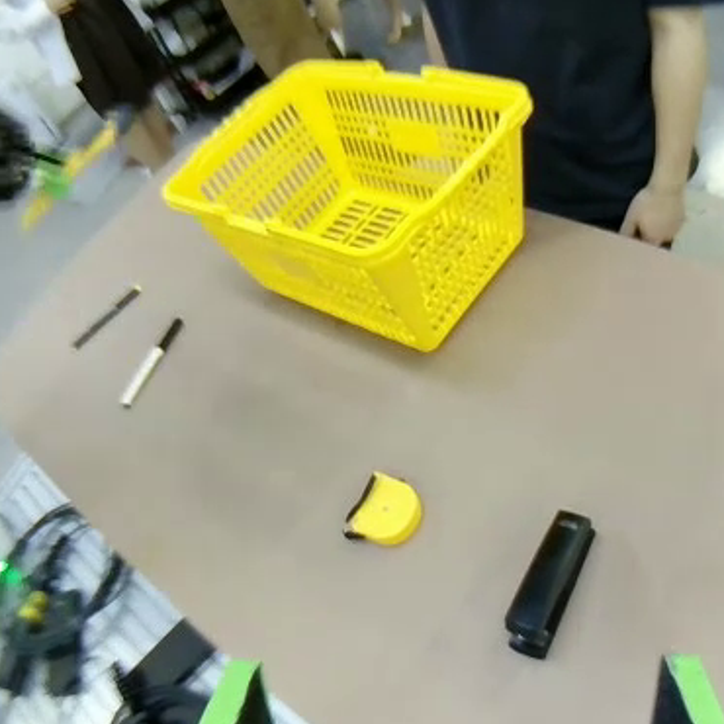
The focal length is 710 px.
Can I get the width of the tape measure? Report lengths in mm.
About 59 millimetres
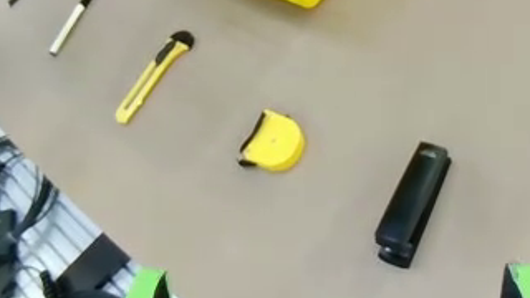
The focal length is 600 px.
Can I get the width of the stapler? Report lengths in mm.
About 38 millimetres
